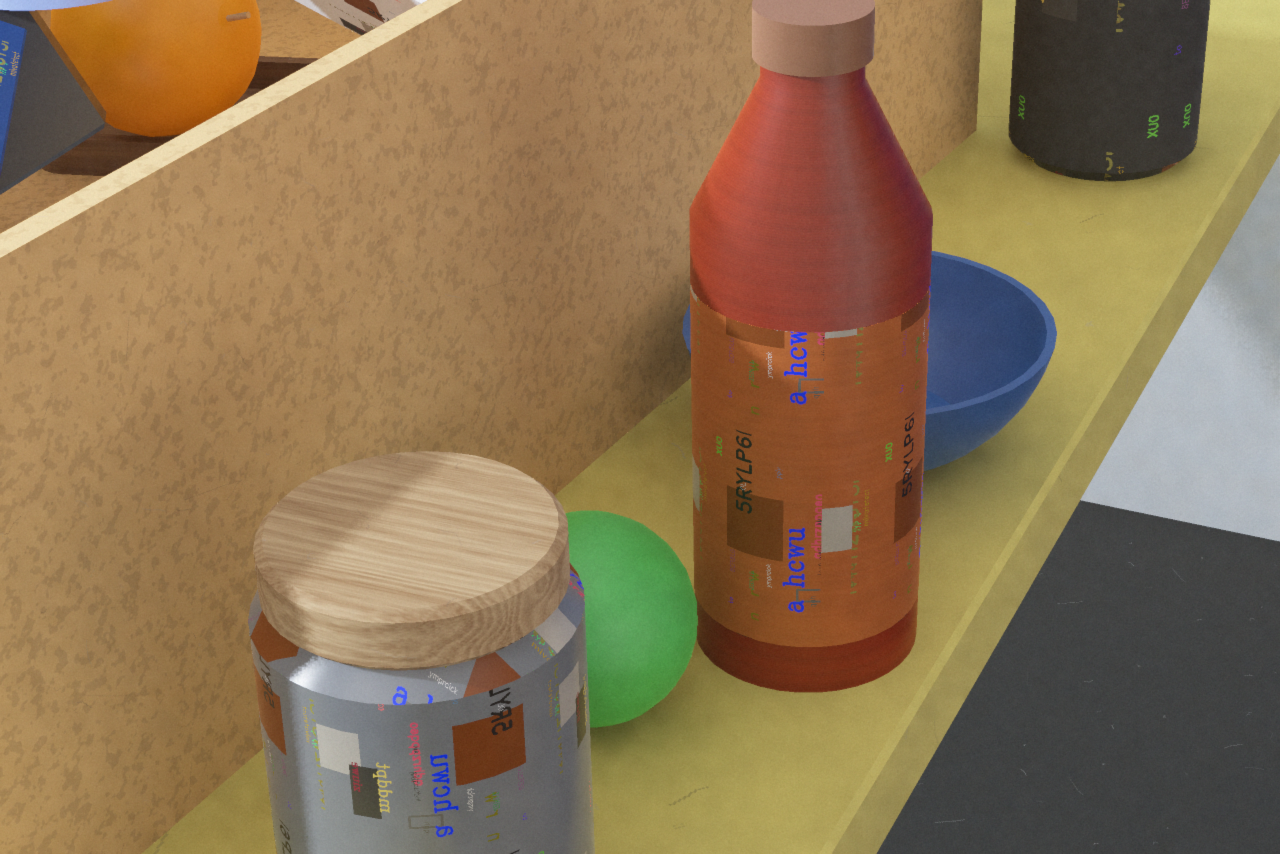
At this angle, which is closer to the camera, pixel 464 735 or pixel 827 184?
pixel 464 735

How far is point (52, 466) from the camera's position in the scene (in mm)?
551

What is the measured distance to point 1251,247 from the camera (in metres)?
2.203

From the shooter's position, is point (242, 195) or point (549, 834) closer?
point (549, 834)

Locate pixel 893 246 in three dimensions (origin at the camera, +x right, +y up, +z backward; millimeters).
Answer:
(62, 44, -609)

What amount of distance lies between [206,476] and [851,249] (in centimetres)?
16.6

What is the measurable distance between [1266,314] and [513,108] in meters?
1.654

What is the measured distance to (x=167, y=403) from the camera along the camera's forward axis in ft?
1.908

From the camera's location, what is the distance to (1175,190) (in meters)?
0.941

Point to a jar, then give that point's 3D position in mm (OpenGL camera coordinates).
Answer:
(422, 662), at (-44, -48, -501)

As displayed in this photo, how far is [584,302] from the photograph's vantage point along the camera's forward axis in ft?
2.448

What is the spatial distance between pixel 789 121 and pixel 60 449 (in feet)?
0.624

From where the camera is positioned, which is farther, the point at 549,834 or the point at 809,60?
the point at 809,60

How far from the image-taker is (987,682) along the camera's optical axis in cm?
214.5

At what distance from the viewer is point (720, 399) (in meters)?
0.635

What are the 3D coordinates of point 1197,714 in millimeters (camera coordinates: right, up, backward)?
(472, -243, -2099)

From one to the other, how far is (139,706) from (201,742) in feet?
0.101

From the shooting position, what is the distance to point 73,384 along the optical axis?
551mm
